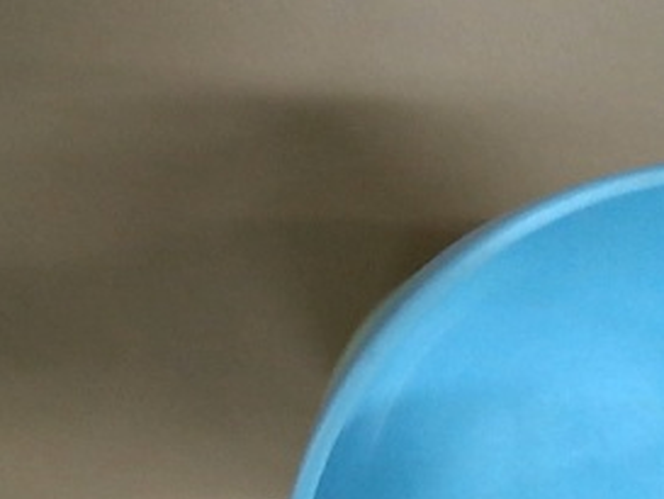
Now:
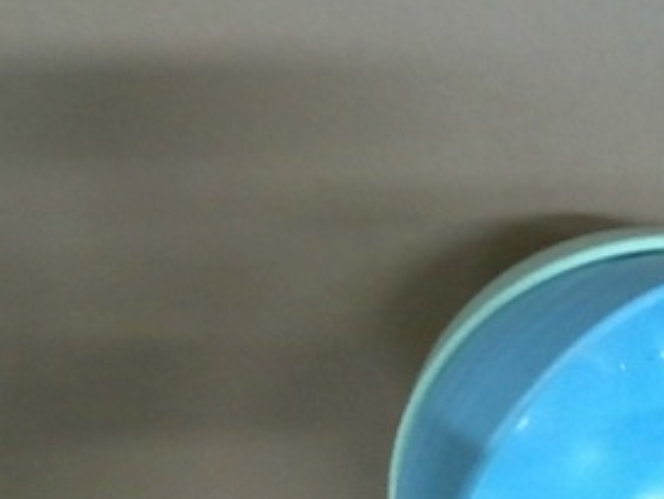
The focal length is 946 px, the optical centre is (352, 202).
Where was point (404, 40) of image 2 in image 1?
[330, 59]
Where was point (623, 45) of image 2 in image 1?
[525, 71]
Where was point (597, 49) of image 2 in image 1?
[501, 74]
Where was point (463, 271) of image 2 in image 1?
[374, 267]
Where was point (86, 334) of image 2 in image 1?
[19, 322]
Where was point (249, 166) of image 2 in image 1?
[181, 170]
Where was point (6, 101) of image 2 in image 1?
out of view
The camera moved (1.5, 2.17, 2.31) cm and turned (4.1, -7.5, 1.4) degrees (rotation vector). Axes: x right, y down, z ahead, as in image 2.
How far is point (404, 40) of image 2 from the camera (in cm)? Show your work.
Same point in image 1: (330, 59)
Lens distortion: small
Without the rotation = (330, 59) rotated by (-4.1, 7.5, -1.4) degrees = (451, 126)
Disparity in y = 126 - 40 = 86 px
Pixels from centre = 126 - 202 = -76 px
Depth = (focal length · move down - pixels from centre · move ahead) / disparity = (946 · 2.17 - (-76) · 2.31) / 86 = (2052.82 - (-175.56)) / 86 = 2228.38 / 86 = 25.9 cm
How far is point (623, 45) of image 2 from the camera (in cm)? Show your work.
Same point in image 1: (525, 71)
Lens distortion: small
Without the rotation = (525, 71) rotated by (-4.1, 7.5, -1.4) degrees = (653, 131)
Disparity in y = 131 - 45 = 86 px
Pixels from centre = 131 - 202 = -71 px
Depth = (focal length · move down - pixels from centre · move ahead) / disparity = (946 · 2.17 - (-71) · 2.31) / 86 = (2052.82 - (-164.01)) / 86 = 2216.83 / 86 = 25.8 cm
